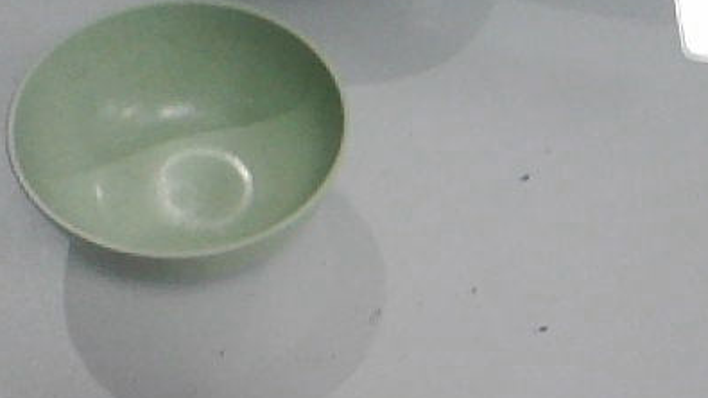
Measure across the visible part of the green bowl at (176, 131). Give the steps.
Actual span ≈ 13.5 cm
Opposite edges: (9, 129), (343, 129)
Apparent span = 343 − 9 = 334 px
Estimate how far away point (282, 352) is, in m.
0.364
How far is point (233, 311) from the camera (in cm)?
37.3
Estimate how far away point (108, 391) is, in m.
0.351
